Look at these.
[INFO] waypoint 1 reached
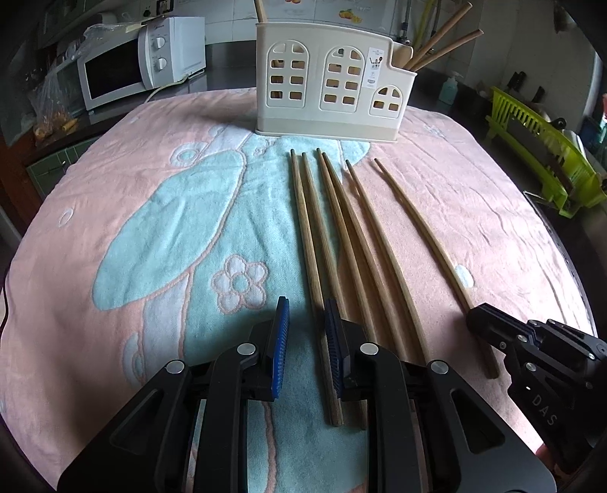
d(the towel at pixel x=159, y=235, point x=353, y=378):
6 inches.
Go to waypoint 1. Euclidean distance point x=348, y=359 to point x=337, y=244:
4 inches.
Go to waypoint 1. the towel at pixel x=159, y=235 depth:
6 inches.
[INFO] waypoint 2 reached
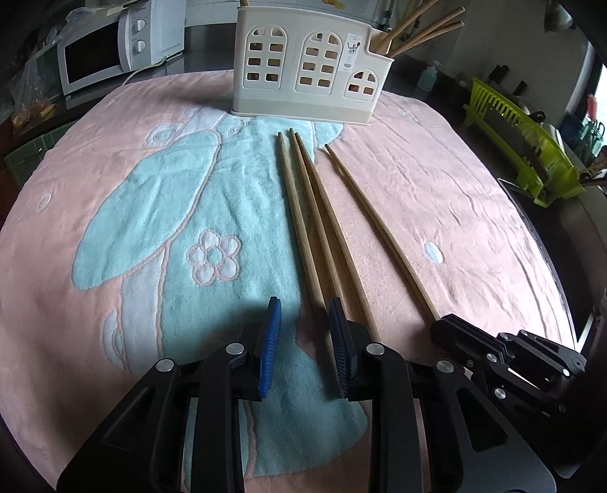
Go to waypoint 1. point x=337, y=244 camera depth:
7 inches.
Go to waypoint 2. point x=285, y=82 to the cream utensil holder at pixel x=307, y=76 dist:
1 inch.
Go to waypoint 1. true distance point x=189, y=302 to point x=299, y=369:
3 inches.
